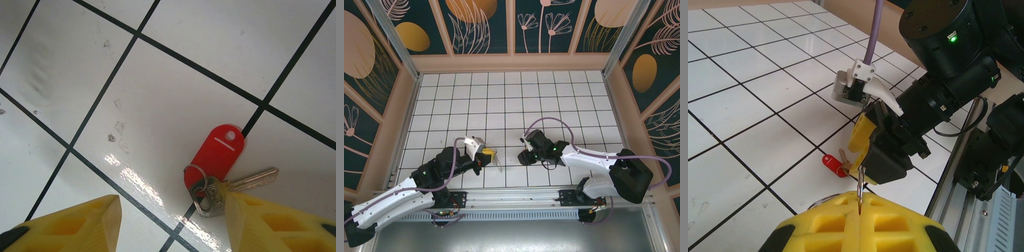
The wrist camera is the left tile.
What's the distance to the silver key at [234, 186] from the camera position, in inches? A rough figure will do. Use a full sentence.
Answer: Measured from the camera, the silver key at [234, 186] is 5 inches away.
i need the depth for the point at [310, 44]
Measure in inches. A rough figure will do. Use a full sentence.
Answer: From the lens, the point at [310, 44] is about 5 inches away.
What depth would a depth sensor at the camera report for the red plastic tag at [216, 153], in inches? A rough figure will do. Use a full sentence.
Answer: The distance between the camera and the red plastic tag at [216, 153] comes out to 5 inches.
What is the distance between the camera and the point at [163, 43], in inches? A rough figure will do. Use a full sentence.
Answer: In this image, the depth of the point at [163, 43] is roughly 6 inches.
